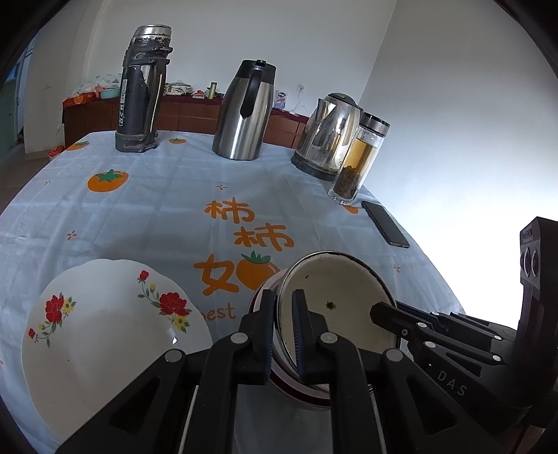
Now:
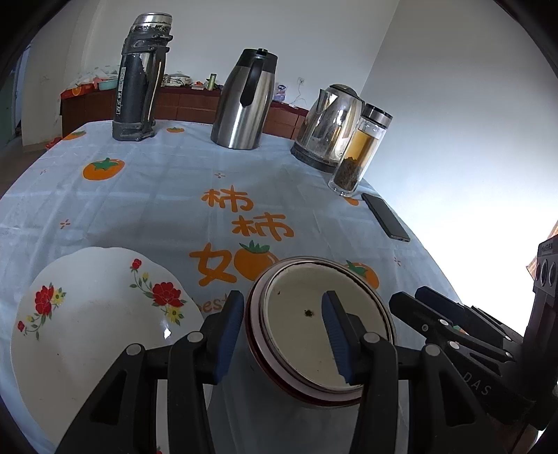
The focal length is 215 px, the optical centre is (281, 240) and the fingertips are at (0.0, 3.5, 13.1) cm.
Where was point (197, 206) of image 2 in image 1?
[200, 218]
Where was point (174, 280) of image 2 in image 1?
[180, 291]
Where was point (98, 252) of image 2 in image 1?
[107, 264]
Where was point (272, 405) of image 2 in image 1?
[273, 407]
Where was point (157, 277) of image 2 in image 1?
[164, 287]
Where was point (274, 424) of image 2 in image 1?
[274, 425]
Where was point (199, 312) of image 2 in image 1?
[204, 320]
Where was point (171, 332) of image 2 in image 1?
[178, 339]
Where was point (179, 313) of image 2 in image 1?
[185, 321]
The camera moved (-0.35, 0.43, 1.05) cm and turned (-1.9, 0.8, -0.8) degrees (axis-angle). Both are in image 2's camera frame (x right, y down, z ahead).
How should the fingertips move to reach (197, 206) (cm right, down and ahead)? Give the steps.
Match in image 1: (200, 218)
Lens distortion: small
Corrected for the turn = (200, 218) rotated by (1.9, -0.8, 0.8) degrees = (197, 209)
Parallax in y = 209 − 206 = 3 px, too small to triangulate
Estimated depth ≈ 28.3 cm
Right of the camera ≈ -11.8 cm
Down from the camera ≈ -4.7 cm
From the fingertips = (right, down, depth) − fingertips = (-11.8, -4.7, 28.3) − (0.0, 3.5, 13.1) = (-11.8, -8.2, 15.2) cm
Between the fingers? no
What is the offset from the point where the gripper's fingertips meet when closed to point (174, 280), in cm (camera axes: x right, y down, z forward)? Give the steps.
Match in image 1: (180, 291)
Lens distortion: too large to triangulate
Estimated depth ≈ 14.6 cm
Right of the camera ≈ -8.1 cm
Down from the camera ≈ 3.0 cm
From the fingertips = (right, down, depth) − fingertips = (-8.1, 3.0, 14.6) − (0.0, 3.5, 13.1) = (-8.1, -0.5, 1.5) cm
Between the fingers? no
